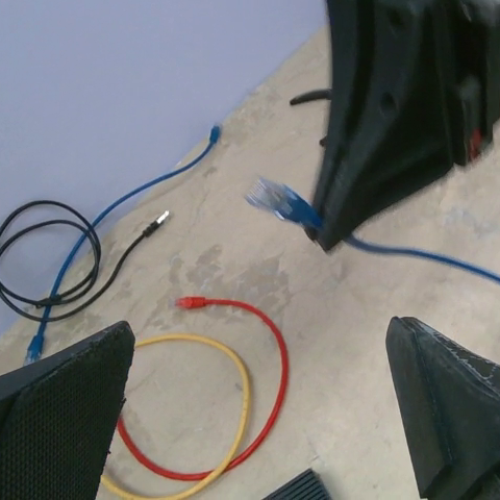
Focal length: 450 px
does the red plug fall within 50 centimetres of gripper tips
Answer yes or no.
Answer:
Yes.
